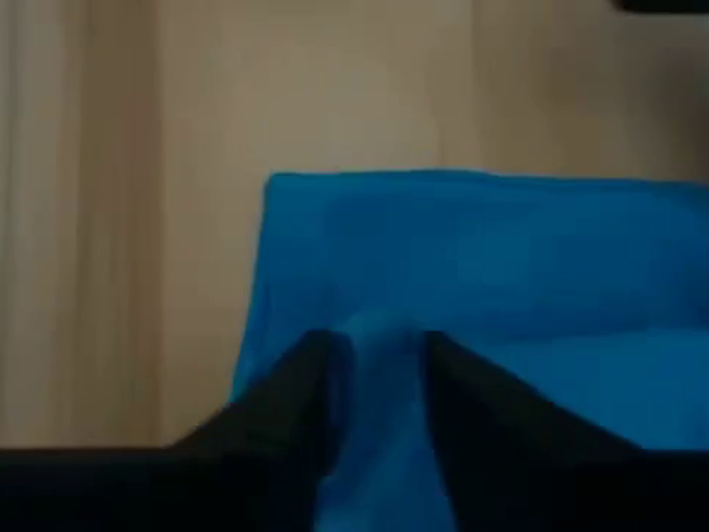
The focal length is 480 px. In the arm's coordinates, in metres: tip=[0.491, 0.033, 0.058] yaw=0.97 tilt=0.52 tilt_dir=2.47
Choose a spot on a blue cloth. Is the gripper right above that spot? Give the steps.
Blue cloth: pixel (624, 287)
Going straight down, the gripper lands at: (368, 354)
Offset right in the image ≈ 0.083 m
Offset up in the image ≈ 0.020 m
Image right, in the arm's axes = (cos(yaw), sin(yaw)) = (cos(0.97), sin(0.97)) = (0.565, 0.825)
Image up, in the arm's axes = (-sin(yaw), cos(yaw)) = (-0.825, 0.565)
Move = offset right × image right + offset up × image up = 0.083 × (0.565, 0.825) + 0.020 × (-0.825, 0.565) = (0.030, 0.080) m
Target = tip + move = (0.491, 0.033) + (0.030, 0.080) = (0.521, 0.113) m
Distance to move = √(0.030² + 0.080²) = 0.085 m
Lined up (within 0.02 m)? 0.085 ≥ 0.02, so no
